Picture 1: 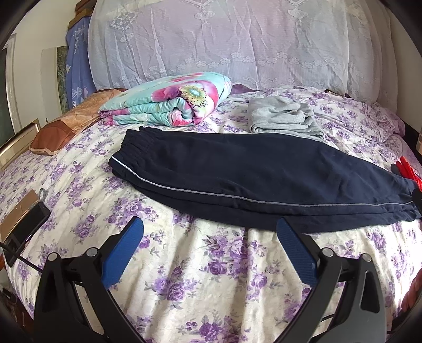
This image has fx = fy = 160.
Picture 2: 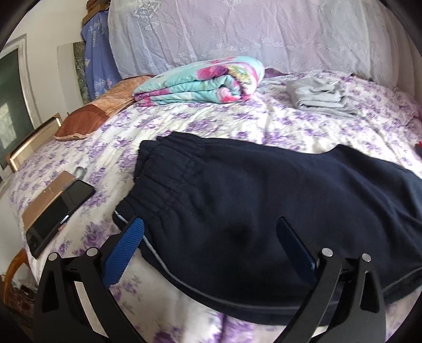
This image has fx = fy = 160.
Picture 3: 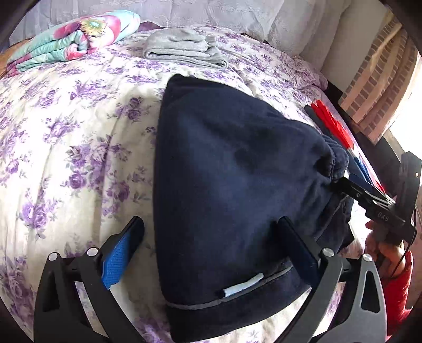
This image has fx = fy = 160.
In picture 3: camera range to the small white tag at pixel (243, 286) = 0.077 metres
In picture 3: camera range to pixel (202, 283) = 0.072 metres
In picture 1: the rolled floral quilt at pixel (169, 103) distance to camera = 0.423 metres
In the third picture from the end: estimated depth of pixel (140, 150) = 0.270 metres
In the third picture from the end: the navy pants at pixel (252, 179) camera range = 0.253 metres
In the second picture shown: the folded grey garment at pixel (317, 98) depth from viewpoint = 0.355 metres
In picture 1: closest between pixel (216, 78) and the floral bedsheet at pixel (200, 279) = the floral bedsheet at pixel (200, 279)
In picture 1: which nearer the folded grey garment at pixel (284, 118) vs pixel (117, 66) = the folded grey garment at pixel (284, 118)
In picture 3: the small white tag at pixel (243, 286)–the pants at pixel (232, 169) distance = 0.078 metres
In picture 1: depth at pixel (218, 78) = 0.595 metres
